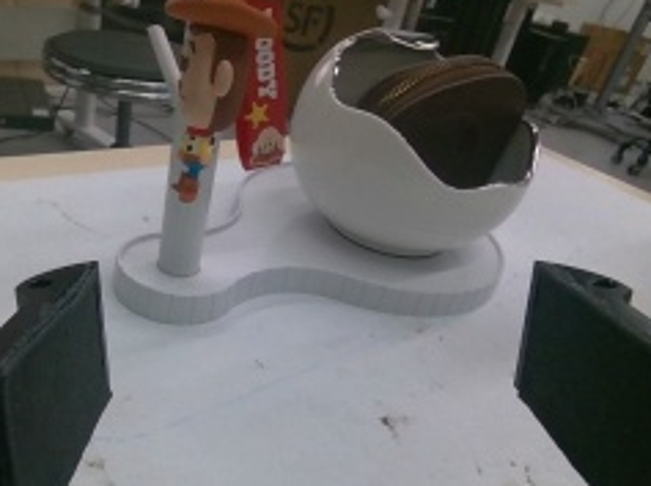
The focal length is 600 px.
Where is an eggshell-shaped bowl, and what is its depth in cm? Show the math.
Location: (380, 196)
Endpoints: (310, 72), (493, 226)
Apparent size = sqrt((493 - 310)**2 + (226 - 72)**2) = 239 px
Actual size ~ 12.8 cm
Depth = focal length * actual size / apparent size = 600 * 12.8 / 239 = 32.1 cm
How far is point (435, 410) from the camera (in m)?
0.254
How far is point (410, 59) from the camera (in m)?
0.339
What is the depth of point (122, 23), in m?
1.874
